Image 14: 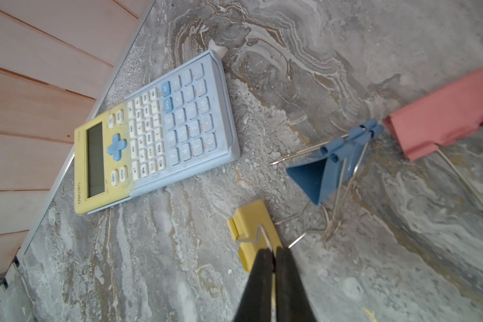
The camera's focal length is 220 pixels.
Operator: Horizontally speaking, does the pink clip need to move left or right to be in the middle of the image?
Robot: Left.
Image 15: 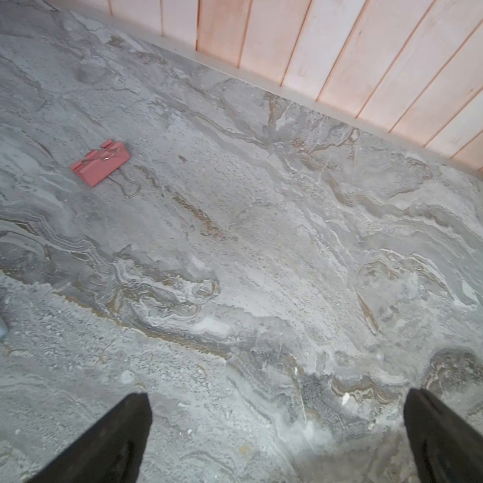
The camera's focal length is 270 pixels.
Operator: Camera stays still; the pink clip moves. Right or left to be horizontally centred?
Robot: Right.
